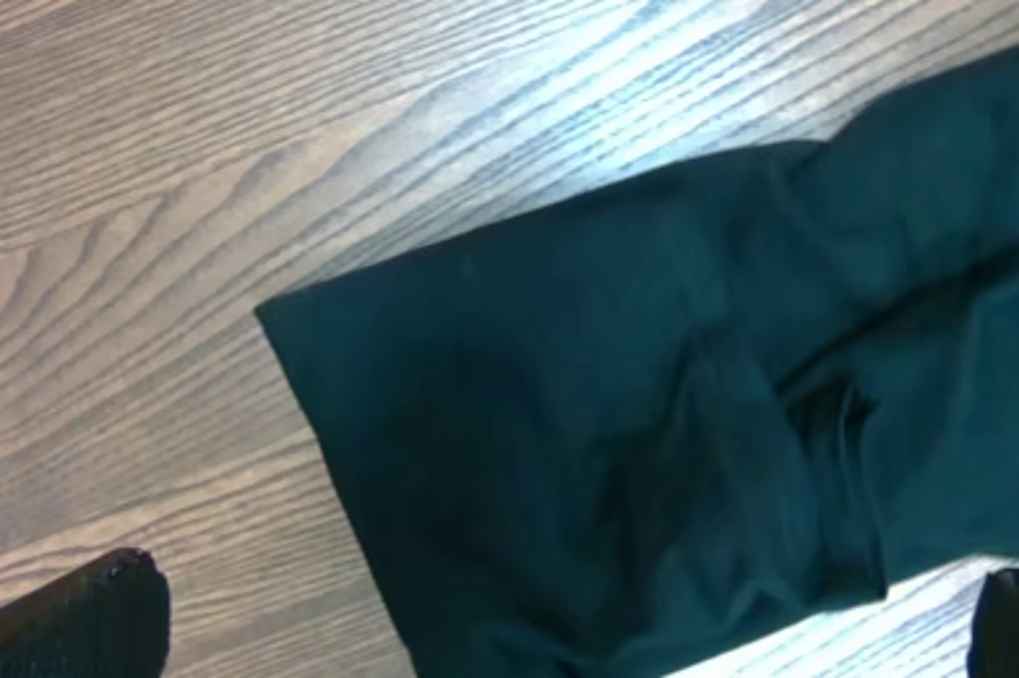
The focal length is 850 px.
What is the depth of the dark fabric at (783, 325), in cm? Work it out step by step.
True size ≈ 20.6 cm
Edges: (724, 154), (879, 597)
Size in pixels = √((879 - 724)² + (597 - 154)²) = 469 px
Distance = focal length × true size / size in pixels = 850 × 20.6 / 469 = 37.3 cm
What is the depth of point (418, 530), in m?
0.38
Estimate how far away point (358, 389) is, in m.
0.37
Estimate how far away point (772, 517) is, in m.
0.37
